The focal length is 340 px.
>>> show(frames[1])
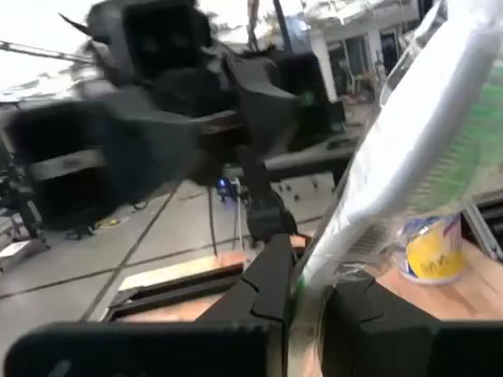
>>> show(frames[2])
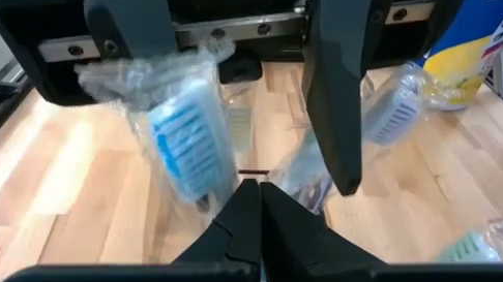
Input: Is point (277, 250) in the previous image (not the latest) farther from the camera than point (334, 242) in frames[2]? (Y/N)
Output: Y
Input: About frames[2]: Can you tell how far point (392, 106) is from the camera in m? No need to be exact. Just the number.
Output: 0.16
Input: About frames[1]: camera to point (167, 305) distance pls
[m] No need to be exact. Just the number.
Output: 0.86
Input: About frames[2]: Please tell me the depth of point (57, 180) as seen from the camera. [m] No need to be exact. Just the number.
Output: 0.40
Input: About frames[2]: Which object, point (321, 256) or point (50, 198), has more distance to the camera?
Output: point (50, 198)
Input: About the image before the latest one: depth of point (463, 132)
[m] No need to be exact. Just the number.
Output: 0.07
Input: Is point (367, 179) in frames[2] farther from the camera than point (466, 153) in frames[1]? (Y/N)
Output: Y
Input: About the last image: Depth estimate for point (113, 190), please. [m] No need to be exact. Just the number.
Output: 0.40
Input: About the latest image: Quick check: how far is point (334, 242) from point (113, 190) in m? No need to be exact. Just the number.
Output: 0.38
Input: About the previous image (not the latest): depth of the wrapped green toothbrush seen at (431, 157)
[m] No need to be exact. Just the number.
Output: 0.07
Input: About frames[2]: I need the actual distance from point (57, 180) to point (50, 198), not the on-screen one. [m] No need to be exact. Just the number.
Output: 0.03
